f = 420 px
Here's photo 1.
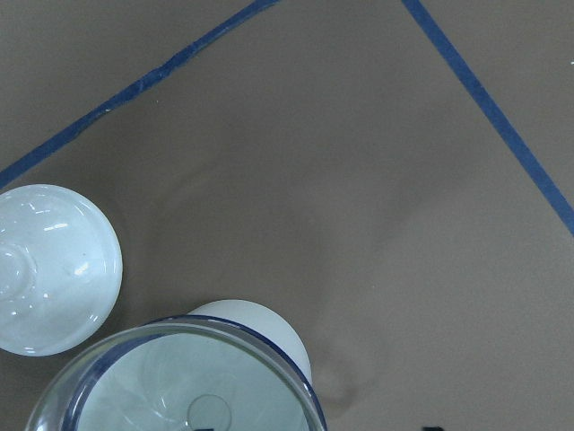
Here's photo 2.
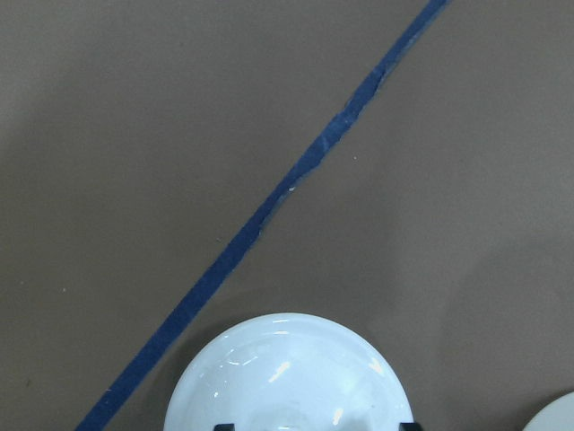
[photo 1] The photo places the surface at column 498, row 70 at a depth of 10 inches.
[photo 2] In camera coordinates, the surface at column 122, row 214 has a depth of 8 inches.
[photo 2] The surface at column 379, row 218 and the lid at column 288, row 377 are 3 inches apart.
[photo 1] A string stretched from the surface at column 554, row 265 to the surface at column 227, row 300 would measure 8 inches.
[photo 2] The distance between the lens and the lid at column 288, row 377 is 7 inches.
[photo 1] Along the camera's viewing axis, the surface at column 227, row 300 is 10 inches out.
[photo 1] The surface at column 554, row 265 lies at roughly 10 inches from the camera.
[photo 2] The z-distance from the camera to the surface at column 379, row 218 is 8 inches.
